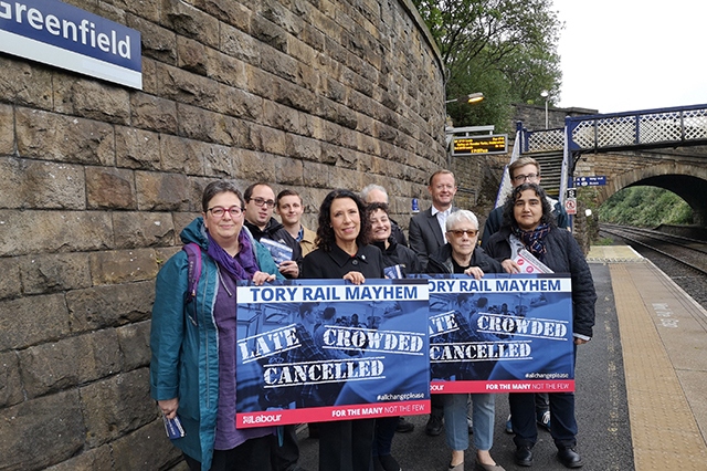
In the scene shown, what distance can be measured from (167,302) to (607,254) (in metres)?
21.0

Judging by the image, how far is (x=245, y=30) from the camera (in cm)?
425

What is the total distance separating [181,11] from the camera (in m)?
3.53

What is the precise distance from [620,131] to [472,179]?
655 cm

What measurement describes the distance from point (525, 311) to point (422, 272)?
0.79 m

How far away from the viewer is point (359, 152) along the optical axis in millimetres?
6504

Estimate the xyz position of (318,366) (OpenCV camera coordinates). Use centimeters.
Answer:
(-19, 71, 249)

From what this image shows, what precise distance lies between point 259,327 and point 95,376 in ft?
3.89

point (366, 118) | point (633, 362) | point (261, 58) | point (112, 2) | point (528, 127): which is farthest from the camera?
point (528, 127)

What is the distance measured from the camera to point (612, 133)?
65.5 feet

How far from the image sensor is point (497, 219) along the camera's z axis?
13.7ft

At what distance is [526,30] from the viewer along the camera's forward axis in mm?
25141

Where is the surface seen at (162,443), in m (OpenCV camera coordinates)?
(-1.32, 1.44, 3.16)

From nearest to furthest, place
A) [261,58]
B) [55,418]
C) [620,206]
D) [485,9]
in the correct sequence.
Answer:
[55,418]
[261,58]
[485,9]
[620,206]

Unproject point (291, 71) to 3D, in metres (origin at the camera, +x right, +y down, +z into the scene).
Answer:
(-0.67, -1.77, 4.93)

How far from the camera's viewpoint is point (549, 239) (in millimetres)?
3336

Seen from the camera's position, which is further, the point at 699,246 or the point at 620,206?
the point at 620,206

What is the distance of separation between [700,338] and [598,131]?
52.0 feet

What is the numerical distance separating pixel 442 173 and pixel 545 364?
1.90 metres

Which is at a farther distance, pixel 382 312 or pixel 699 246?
pixel 699 246

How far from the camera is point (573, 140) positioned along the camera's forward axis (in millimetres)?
20016

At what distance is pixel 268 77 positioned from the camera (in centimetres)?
457

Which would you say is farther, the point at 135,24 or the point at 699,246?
the point at 699,246
